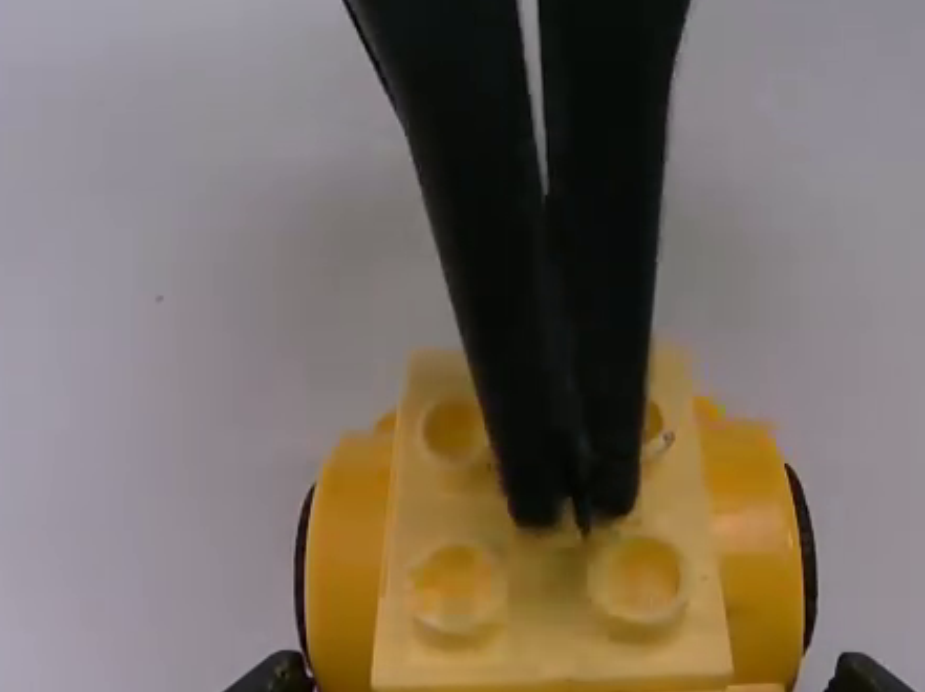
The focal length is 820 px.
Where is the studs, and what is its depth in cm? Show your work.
Location: (640, 577)
Edge pixels: (637, 533), (637, 638)
Size in the image = 638 − 533 = 105 px
True size ≈ 1.0 cm
Depth = focal length × true size / size in the image = 820 × 1.0 / 105 = 7.8 cm
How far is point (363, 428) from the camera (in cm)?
13.7
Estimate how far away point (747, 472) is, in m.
0.09
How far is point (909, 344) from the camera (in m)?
0.15
